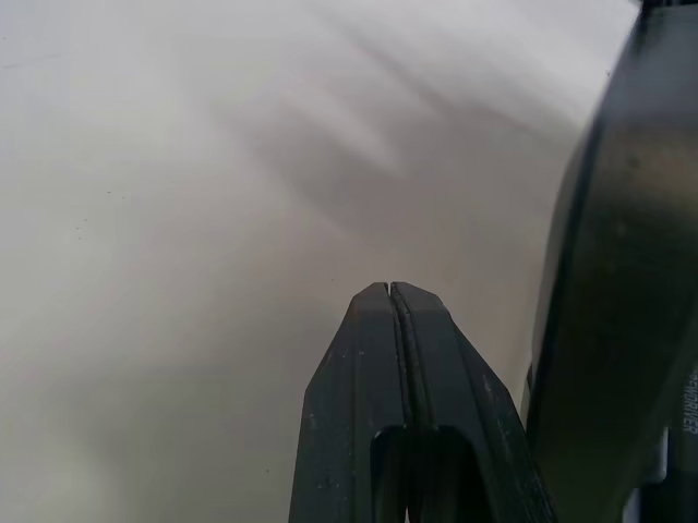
Which lies at the greater depth: the spot at pixel 314,78 or the spot at pixel 457,335?
spot at pixel 314,78
Which lies at the greater depth: the spot at pixel 435,118 or the spot at pixel 408,324?
spot at pixel 435,118
Let me know the depth of the spot at pixel 416,377. Answer in m. Just the number.
0.065
